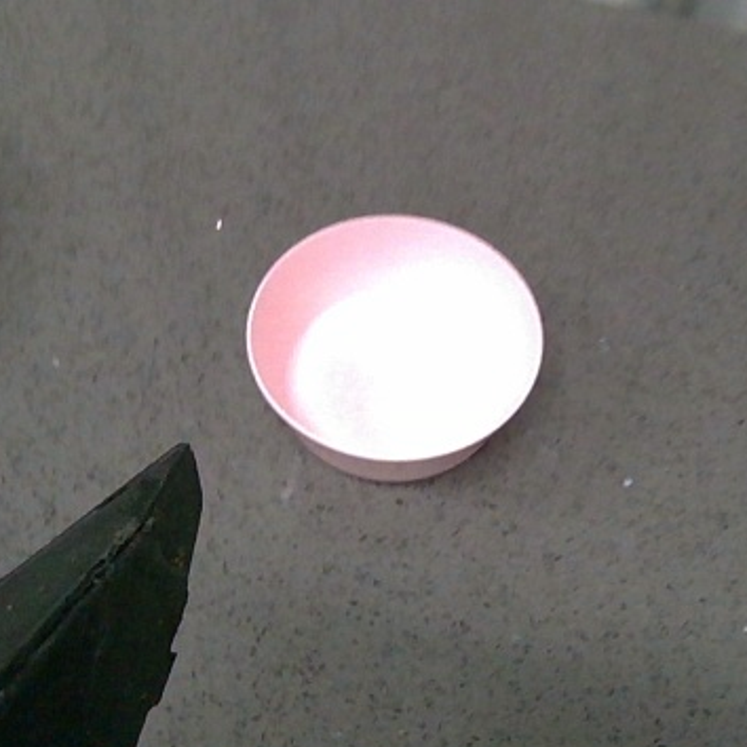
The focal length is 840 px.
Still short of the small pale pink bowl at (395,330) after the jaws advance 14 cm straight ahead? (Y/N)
Y
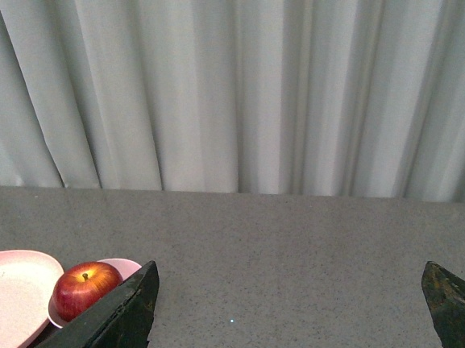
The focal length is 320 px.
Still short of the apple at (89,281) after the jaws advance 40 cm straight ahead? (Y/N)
N
